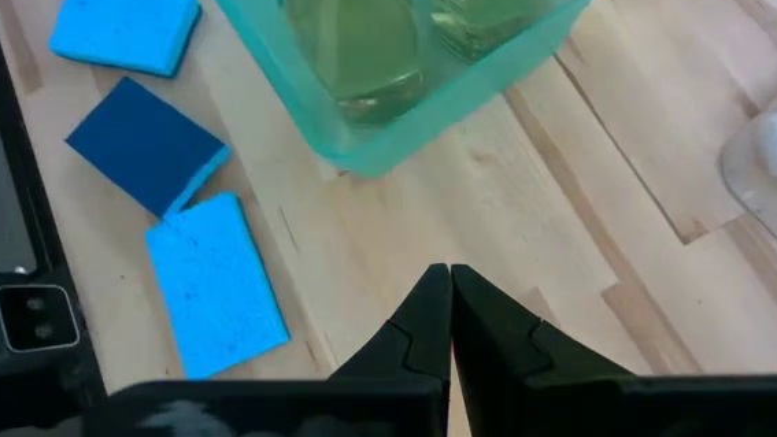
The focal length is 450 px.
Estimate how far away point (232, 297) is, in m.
0.28
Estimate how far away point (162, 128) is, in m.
0.30
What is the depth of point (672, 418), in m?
0.04
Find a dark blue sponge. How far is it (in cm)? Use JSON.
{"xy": [154, 152], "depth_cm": 29.7}
